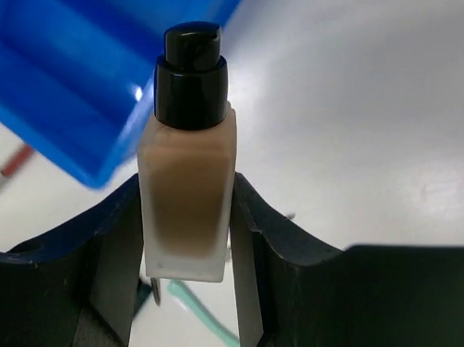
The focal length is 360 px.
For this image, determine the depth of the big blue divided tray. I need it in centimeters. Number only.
32.0
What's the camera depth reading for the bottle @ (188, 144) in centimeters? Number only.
10.7
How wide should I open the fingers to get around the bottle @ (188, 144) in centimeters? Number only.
2.9
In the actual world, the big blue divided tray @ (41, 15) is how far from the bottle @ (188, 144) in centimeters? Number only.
27.7
